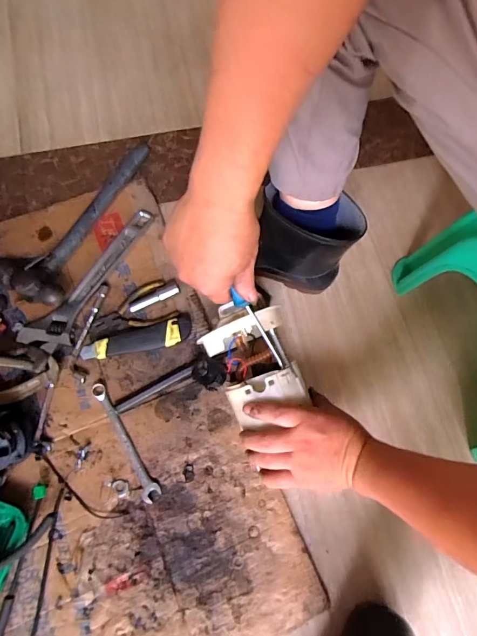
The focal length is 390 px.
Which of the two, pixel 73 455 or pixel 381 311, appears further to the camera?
pixel 381 311

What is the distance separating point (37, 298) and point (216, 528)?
404 mm

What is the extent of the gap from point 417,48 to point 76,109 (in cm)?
66.6

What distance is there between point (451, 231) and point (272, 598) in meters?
0.537

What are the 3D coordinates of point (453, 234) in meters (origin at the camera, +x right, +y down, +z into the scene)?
(0.293, -0.114, 0.529)

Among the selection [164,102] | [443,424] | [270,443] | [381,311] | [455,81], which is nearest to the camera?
[455,81]

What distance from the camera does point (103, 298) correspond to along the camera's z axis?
0.595m

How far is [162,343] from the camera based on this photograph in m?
0.577

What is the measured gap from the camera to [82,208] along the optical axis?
66.2cm

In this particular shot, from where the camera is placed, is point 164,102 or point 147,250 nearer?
point 147,250

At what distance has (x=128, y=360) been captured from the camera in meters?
0.577

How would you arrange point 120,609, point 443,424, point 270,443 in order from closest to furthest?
1. point 270,443
2. point 120,609
3. point 443,424

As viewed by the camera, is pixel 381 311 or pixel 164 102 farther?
pixel 164 102

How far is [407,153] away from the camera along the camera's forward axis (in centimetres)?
74.2

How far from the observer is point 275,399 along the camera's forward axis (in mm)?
458

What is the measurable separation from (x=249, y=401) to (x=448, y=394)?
0.331 m

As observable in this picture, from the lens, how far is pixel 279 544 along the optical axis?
51.0 cm

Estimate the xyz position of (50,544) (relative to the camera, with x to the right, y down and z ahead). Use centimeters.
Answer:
(-24.2, 29.2, 50.2)

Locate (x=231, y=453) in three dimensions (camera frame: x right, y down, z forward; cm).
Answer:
(-1.0, 18.8, 54.1)

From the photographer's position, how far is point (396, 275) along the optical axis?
64.5 cm

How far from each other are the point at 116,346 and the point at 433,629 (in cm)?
55.1

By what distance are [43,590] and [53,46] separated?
0.937m

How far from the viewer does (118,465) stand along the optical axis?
53.2 centimetres
